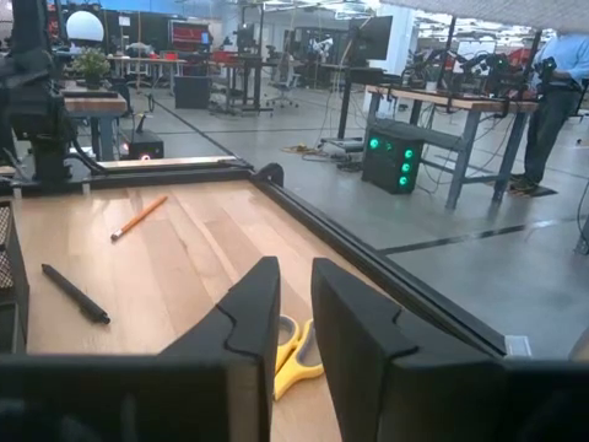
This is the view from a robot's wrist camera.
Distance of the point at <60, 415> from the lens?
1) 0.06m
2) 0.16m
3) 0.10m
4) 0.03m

4

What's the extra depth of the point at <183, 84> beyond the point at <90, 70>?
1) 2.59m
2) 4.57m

1

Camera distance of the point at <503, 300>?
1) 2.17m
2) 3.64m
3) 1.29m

1

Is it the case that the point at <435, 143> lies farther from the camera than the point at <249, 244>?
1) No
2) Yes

2

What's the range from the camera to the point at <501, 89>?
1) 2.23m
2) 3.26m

2

